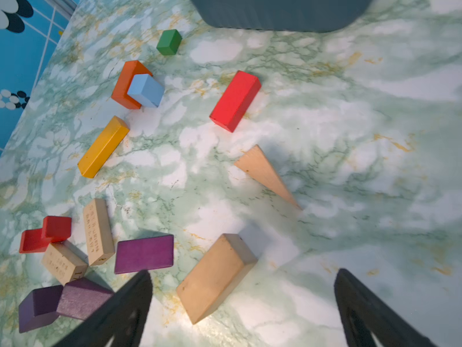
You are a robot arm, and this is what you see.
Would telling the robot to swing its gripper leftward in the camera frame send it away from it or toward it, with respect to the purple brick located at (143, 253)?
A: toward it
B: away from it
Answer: A
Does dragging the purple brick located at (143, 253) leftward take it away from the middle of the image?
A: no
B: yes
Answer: B
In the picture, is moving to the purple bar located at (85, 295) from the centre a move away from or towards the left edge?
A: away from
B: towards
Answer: B
